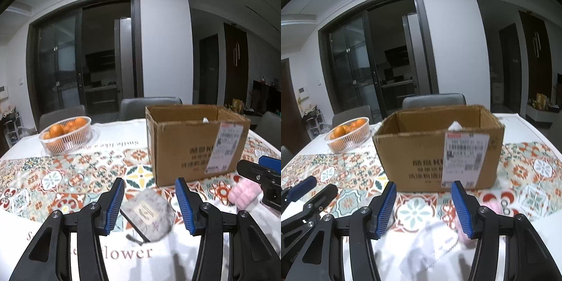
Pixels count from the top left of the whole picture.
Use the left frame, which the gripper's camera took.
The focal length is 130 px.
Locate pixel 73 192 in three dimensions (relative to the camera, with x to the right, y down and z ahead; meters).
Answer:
(-0.171, 0.127, 0.286)

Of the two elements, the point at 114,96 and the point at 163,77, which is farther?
the point at 114,96

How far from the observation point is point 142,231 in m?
0.187

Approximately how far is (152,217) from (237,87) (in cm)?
298.5

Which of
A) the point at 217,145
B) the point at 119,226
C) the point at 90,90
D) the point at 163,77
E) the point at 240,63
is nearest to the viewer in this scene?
the point at 119,226

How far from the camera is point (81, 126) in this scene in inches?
21.38

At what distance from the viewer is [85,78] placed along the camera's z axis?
10.483 ft

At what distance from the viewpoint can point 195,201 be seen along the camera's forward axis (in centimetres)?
8.1

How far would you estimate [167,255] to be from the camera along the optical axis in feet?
0.490

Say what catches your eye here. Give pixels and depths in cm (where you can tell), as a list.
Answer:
- grey fabric pouch [149,214]: 20.9 cm
- table [4,233]
- open cardboard box [196,149]: 24.6 cm

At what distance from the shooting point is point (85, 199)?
267 millimetres

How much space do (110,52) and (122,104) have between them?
3.008 m

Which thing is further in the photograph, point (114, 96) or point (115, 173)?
point (114, 96)

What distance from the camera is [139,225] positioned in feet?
0.655

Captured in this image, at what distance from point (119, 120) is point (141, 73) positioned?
86.2 centimetres

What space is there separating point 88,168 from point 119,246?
10.02 inches

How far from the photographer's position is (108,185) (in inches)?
11.98

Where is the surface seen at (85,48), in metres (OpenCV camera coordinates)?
(-1.485, -2.452, 2.684)
